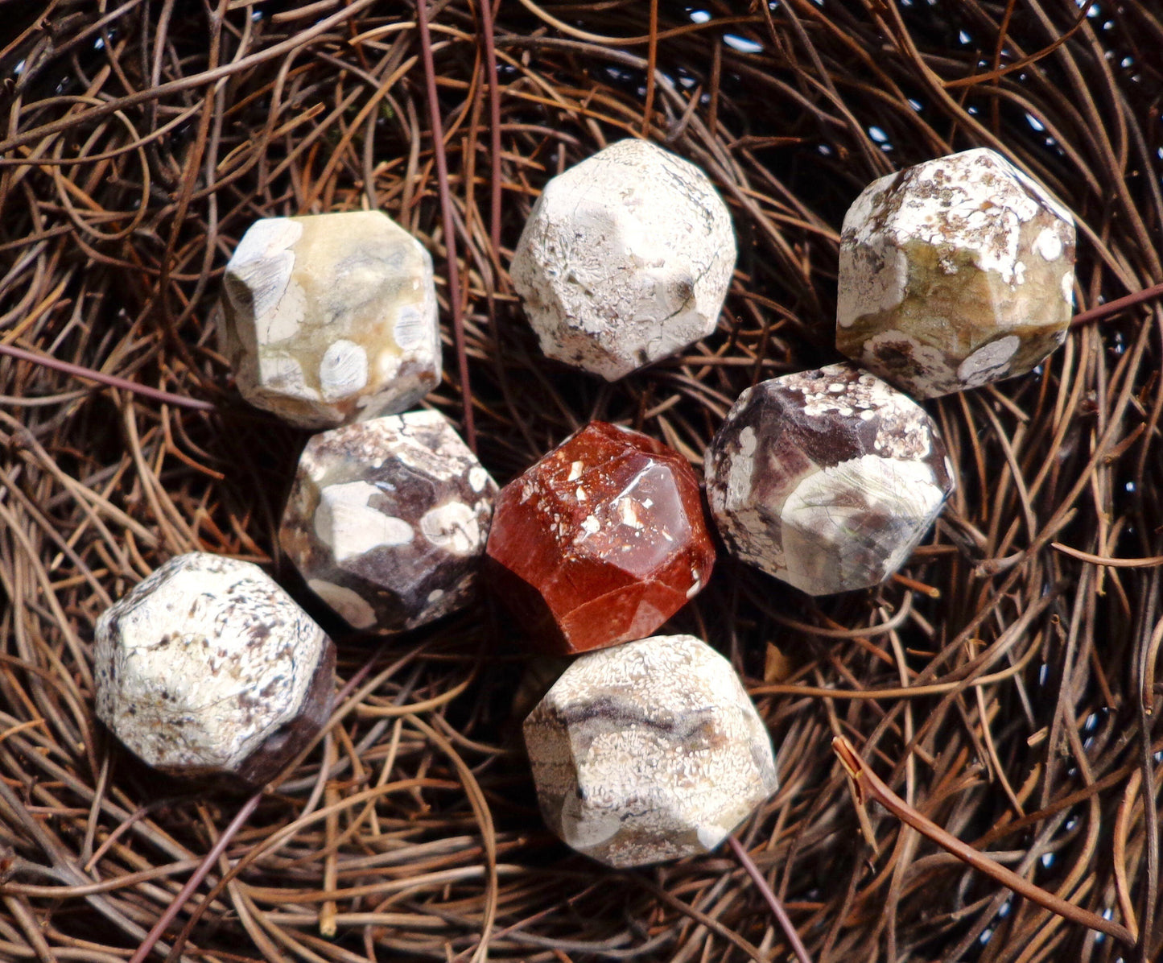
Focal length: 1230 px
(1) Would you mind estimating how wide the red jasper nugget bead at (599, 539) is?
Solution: The real width of the red jasper nugget bead at (599, 539) is roughly 0.8 inches.
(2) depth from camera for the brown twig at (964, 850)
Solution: In camera coordinates, the brown twig at (964, 850) has a depth of 3.7 inches.
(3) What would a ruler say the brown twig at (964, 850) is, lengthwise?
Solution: Measured along its longest side, the brown twig at (964, 850) is about 1.1 inches.
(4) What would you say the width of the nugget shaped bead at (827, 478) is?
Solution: Measured across, the nugget shaped bead at (827, 478) comes to 0.8 inches.
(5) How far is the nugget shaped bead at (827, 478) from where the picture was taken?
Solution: The nugget shaped bead at (827, 478) has a depth from the camera of 3.9 inches.
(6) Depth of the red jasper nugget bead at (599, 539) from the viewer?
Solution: The photo places the red jasper nugget bead at (599, 539) at a depth of 4.0 inches.
